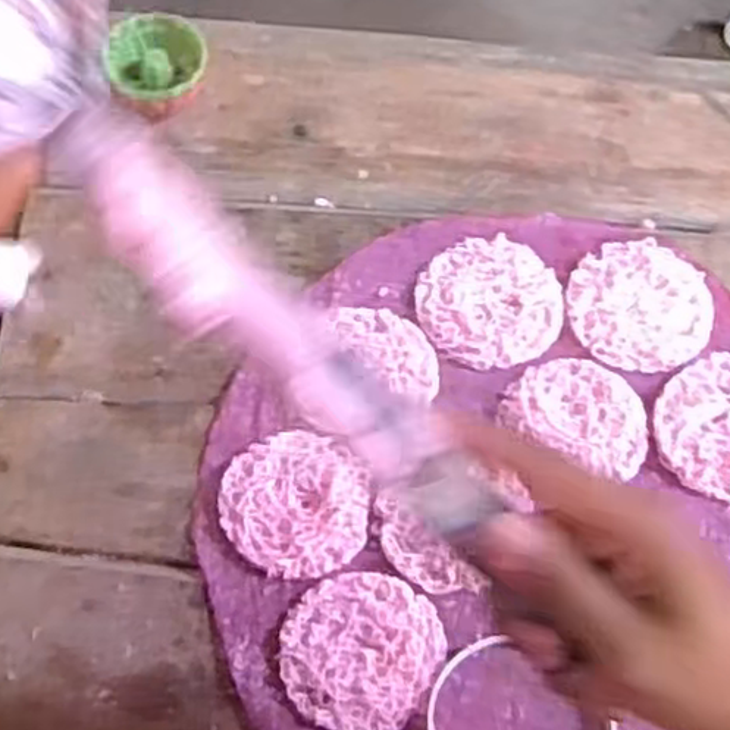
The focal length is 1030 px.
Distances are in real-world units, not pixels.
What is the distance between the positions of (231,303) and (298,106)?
392 mm

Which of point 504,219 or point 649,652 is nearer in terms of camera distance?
point 649,652

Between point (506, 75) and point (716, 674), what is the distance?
458 mm

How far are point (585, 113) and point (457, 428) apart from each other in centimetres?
40.2

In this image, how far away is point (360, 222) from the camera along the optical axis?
628mm

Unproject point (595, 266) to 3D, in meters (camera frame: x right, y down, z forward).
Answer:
(0.132, -0.056, 0.611)

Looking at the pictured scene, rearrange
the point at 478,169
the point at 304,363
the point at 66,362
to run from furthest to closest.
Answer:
the point at 478,169
the point at 66,362
the point at 304,363

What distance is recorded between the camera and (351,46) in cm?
68.7

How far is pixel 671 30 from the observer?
114.9cm

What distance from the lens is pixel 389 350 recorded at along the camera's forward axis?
57.9cm

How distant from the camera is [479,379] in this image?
58.1 cm

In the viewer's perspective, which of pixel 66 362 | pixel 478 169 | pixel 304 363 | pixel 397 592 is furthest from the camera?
pixel 478 169

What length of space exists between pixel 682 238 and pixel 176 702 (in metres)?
0.402

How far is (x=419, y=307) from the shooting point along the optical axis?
59.2cm

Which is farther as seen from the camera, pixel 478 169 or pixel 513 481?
pixel 478 169

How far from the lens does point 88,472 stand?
549 mm

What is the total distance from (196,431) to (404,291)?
0.144 meters

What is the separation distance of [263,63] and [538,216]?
20.0cm

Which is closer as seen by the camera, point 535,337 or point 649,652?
point 649,652

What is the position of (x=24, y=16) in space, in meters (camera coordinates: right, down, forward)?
(-0.109, -0.110, 0.334)

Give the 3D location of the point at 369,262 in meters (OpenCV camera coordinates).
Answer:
(0.002, -0.059, 0.612)

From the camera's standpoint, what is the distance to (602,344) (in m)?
0.591

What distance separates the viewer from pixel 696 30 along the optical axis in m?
1.148
